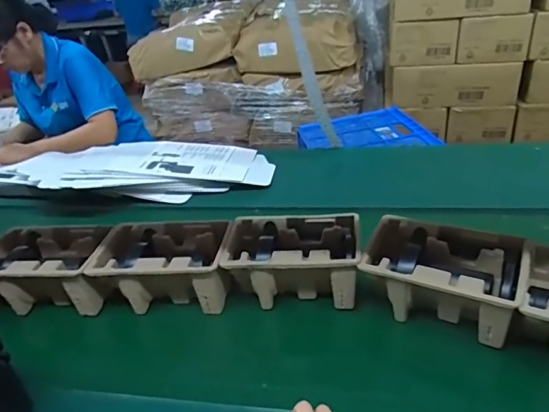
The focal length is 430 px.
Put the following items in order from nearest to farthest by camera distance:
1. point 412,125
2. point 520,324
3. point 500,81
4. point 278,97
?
point 520,324
point 412,125
point 500,81
point 278,97

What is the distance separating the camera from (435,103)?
1.84 m

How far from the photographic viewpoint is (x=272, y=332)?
0.77 meters

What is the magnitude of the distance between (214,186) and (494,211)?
2.306 feet

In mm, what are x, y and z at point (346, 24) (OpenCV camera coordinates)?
(324, -815, 1929)

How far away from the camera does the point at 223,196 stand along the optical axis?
109.5 centimetres

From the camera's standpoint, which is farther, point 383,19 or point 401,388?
point 383,19

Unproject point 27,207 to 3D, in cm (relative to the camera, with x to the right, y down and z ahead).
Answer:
(-73.7, 0.5, 130.4)

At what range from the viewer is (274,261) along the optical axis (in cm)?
68.8

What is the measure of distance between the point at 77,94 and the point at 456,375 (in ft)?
4.42

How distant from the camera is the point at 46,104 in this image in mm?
1475

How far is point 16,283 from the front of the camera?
0.77 metres

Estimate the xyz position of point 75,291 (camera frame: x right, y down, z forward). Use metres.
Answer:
(-0.337, 0.145, 0.738)

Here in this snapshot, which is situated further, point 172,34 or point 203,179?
point 172,34

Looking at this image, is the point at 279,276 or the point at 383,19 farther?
the point at 383,19

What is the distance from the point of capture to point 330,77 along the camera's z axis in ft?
6.38

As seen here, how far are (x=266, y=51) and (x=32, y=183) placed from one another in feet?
3.93

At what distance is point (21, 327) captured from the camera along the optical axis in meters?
0.83

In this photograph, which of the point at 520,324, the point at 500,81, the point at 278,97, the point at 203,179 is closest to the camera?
the point at 520,324

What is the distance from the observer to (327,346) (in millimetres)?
761

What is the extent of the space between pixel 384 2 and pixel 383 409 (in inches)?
75.96

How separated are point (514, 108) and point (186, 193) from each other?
4.709ft

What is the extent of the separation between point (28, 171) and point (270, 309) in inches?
33.36
